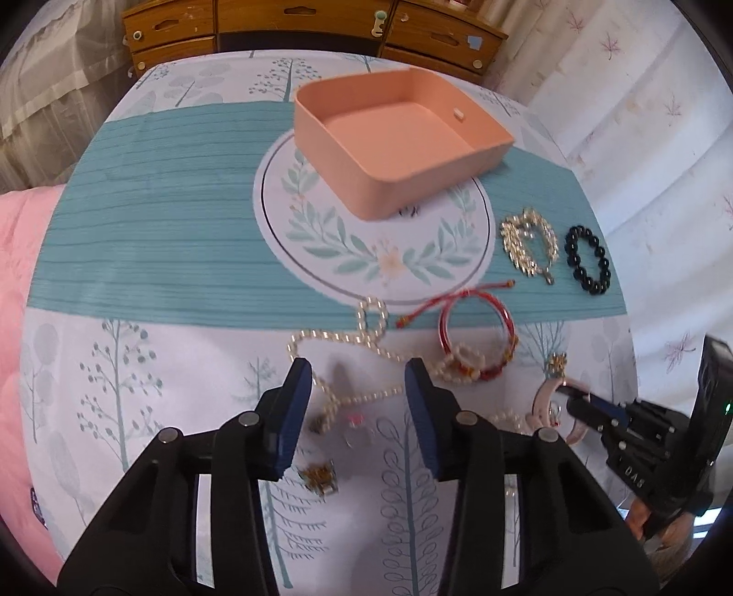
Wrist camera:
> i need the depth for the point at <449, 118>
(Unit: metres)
0.261 m
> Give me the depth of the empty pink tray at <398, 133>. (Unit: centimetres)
24.4 cm
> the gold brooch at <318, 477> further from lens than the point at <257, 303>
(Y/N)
N
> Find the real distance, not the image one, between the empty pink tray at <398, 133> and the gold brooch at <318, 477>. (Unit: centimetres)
28.5 cm
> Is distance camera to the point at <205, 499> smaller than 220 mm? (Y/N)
Y
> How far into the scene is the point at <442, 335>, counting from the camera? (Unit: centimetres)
17.8 cm
